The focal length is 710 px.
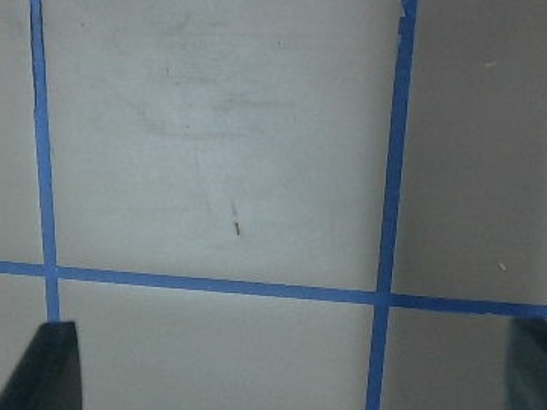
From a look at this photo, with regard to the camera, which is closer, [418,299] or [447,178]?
[447,178]

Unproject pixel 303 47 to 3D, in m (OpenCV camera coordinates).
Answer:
(0.019, -0.099, 0.445)

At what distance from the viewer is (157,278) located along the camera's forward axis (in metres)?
0.513

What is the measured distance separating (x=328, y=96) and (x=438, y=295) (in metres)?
0.157

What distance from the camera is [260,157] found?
0.473 metres

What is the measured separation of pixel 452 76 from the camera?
44.2 centimetres

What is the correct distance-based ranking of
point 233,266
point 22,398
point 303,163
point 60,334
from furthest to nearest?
point 233,266 > point 303,163 > point 60,334 > point 22,398

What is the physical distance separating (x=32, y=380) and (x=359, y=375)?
426 mm

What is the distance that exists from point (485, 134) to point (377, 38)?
0.300 ft

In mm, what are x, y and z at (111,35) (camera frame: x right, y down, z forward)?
(-106, -111, 455)

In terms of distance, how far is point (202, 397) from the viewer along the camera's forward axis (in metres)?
0.543

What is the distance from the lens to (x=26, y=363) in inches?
4.89

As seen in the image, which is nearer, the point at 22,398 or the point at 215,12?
the point at 22,398

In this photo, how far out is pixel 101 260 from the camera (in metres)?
0.512

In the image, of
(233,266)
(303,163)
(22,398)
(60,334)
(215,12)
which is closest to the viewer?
(22,398)

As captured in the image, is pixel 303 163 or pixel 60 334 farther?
pixel 303 163

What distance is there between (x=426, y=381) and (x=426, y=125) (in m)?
0.187

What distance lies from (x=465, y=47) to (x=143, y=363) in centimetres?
32.2

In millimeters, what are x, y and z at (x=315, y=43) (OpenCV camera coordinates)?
(26, -102, 444)

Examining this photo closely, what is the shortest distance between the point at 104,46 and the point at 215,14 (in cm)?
7.7

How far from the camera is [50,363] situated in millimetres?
125

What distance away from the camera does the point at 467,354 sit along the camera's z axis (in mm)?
507

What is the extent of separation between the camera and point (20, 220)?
508 mm
